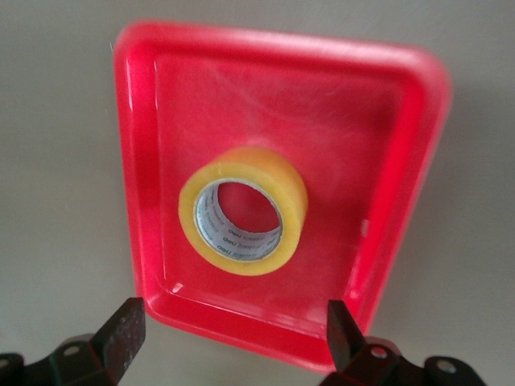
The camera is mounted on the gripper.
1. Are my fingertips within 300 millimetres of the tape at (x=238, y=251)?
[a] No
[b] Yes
[b]
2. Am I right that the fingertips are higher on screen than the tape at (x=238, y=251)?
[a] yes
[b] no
[b]
